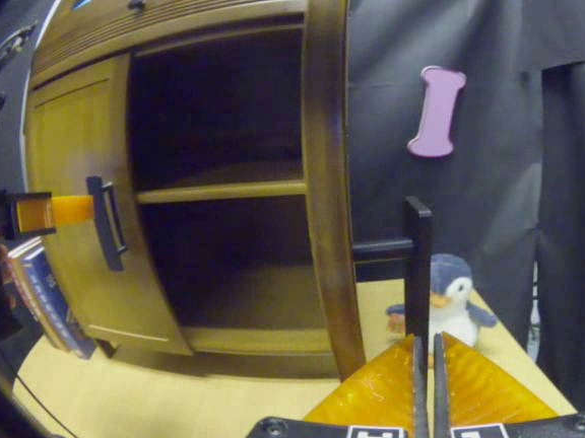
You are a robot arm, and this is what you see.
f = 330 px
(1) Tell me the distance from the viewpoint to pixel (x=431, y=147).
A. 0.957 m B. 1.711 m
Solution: A
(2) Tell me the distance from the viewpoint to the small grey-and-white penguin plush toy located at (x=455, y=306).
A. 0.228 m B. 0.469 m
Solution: B
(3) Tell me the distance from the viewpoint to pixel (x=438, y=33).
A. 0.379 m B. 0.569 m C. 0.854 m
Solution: C
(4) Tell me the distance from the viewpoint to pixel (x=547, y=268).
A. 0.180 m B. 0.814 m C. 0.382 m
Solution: B
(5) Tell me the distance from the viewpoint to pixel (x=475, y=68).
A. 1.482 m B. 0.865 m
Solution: B
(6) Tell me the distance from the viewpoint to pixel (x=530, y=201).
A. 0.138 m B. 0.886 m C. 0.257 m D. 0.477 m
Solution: B
